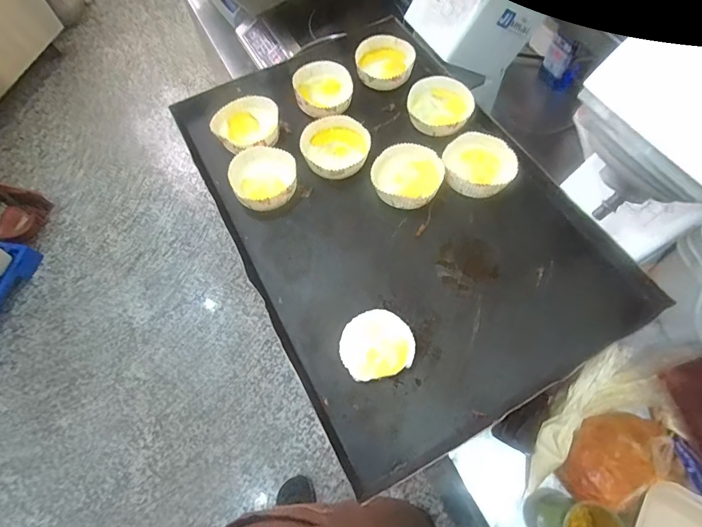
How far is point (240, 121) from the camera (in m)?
0.574
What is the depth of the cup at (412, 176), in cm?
54.4
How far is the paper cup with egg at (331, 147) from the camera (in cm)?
57.1
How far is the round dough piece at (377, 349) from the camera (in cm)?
45.7
